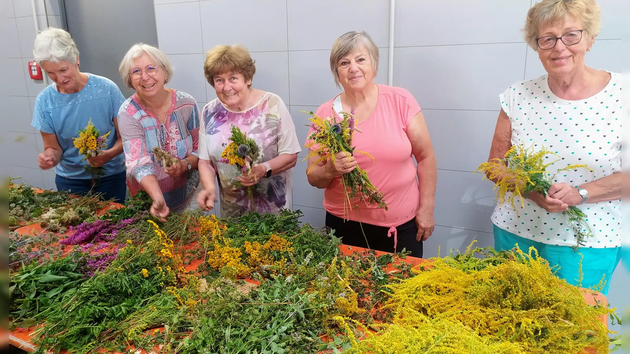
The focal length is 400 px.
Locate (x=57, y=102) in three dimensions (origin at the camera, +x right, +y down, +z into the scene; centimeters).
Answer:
(-186, -54, 288)

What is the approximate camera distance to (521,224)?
1974 millimetres

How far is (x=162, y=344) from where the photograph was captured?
4.33 feet

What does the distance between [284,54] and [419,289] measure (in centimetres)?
238

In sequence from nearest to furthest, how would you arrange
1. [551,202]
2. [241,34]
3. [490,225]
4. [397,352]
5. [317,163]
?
[397,352] → [551,202] → [317,163] → [490,225] → [241,34]

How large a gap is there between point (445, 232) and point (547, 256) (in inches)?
41.9

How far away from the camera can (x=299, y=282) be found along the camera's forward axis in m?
1.54

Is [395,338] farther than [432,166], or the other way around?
[432,166]

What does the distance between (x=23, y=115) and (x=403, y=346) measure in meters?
4.61

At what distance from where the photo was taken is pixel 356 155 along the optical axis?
2.17m

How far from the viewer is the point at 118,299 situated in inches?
59.6

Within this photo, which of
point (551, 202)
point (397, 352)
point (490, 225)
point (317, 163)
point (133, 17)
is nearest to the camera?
point (397, 352)

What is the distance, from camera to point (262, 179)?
2465 millimetres

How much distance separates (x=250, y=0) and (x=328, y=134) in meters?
1.95

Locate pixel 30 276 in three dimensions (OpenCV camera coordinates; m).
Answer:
(-1.15, 0.40, 1.61)

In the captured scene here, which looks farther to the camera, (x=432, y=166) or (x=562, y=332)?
(x=432, y=166)

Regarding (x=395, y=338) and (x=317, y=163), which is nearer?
(x=395, y=338)

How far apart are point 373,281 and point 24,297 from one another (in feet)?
4.48

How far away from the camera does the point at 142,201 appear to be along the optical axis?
8.09 ft

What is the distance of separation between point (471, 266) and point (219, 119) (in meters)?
1.64

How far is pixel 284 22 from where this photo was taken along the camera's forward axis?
10.4ft

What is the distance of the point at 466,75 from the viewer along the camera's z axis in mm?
2668

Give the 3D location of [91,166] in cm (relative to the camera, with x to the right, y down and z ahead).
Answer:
(-154, -7, 275)
